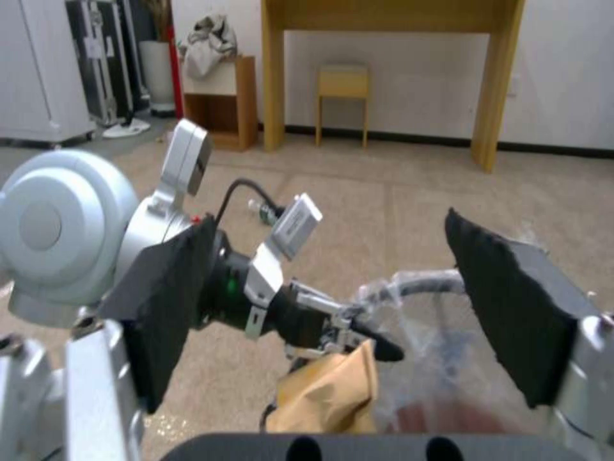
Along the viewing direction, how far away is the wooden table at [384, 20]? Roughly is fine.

2.0 m

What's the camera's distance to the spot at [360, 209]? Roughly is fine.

1.4 m

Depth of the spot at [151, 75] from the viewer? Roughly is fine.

2.7 m

